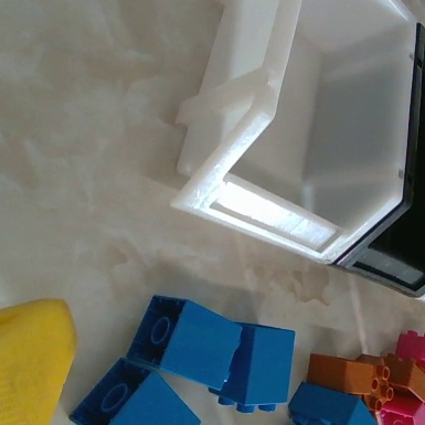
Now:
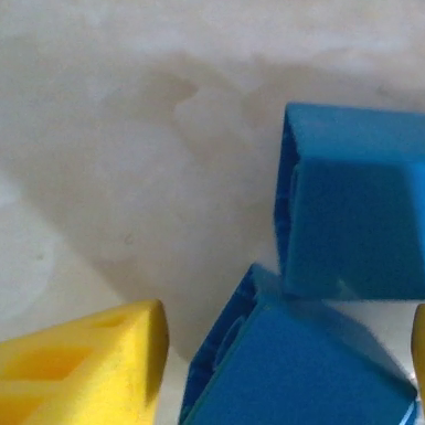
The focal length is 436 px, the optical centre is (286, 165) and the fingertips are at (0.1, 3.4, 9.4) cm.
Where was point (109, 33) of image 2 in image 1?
[95, 220]
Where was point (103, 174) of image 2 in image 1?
[66, 295]
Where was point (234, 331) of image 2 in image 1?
[118, 390]
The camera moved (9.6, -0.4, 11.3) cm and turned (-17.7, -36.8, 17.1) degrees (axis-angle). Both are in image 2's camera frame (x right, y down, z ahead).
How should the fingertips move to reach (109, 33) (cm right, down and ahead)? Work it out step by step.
Match in image 1: (95, 220)
Lens distortion: small
With the camera's turn undone = (95, 220) rotated by (17.7, 36.8, -17.1) degrees = (389, 91)
Disparity in x = 389 - 109 = 280 px
Pixels from centre = 389 - 286 = 103 px
Depth = (focal length × move right - pixels from centre × move ahead) / disparity = (436 × 9.6 - 103 × 11.3) / 280 = (4185.6 - 1163.9) / 280 = 3021.7 / 280 = 10.8 cm
Right of the camera = (x - centre x) × depth / focal length = (109 - 286) × 10.8 / 436 = -4.4 cm
Down from the camera = (y - centre y) × depth / focal length = (33 - 165) × 10.8 / 436 = -3.3 cm
Offset = (right, down, depth) - fingertips = (-4.4, -3.3, 10.8) - (0.1, 3.4, 9.4) = (-4.5, -6.7, 1.4) cm
Would closing now pinch that exact spot? no
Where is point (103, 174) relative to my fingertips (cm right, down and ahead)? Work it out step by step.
Match in image 1: (66, 295)
Lens distortion: small
With the camera's turn undone = (66, 295) rotated by (17.7, 36.8, -17.1) degrees = (387, 161)
Disparity in x = 387 - 103 = 284 px
Pixels from centre = 387 - 286 = 101 px
Depth = (focal length × move right - pixels from centre × move ahead) / disparity = (436 × 9.6 - 101 × 11.3) / 284 = (4185.6 - 1141.3) / 284 = 3044.3 / 284 = 10.7 cm
Right of the camera = (x - centre x) × depth / focal length = (103 - 286) × 10.7 / 436 = -4.5 cm
Down from the camera = (y - centre y) × depth / focal length = (174 - 165) × 10.7 / 436 = 0.2 cm
Offset = (right, down, depth) - fingertips = (-4.5, 0.2, 10.7) - (0.1, 3.4, 9.4) = (-4.6, -3.2, 1.3) cm
Would closing now pinch that exact spot? no
